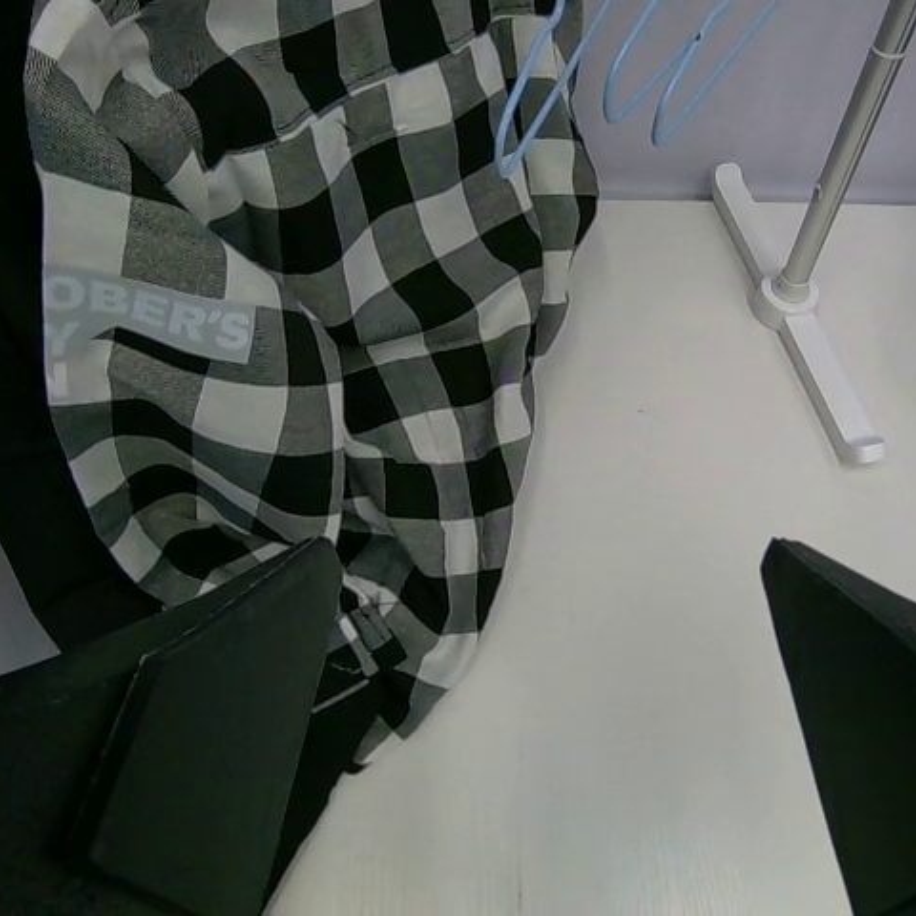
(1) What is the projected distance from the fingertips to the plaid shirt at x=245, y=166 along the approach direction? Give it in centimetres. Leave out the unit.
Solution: 24.2
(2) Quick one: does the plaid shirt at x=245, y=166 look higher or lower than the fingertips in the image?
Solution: Higher
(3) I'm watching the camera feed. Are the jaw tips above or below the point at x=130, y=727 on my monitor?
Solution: Above
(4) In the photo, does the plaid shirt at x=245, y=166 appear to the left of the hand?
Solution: Yes
